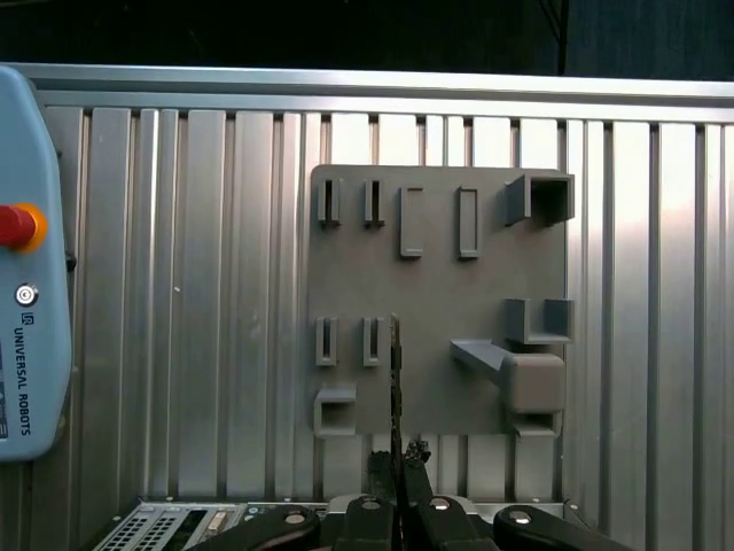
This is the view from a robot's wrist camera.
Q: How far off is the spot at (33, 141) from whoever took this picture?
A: 330 mm
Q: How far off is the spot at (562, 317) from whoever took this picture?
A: 340 mm
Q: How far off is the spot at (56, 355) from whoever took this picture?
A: 331 mm
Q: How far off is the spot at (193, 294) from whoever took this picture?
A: 371 mm
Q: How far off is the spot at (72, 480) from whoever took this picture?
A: 368 mm
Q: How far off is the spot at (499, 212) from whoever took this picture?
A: 370 mm
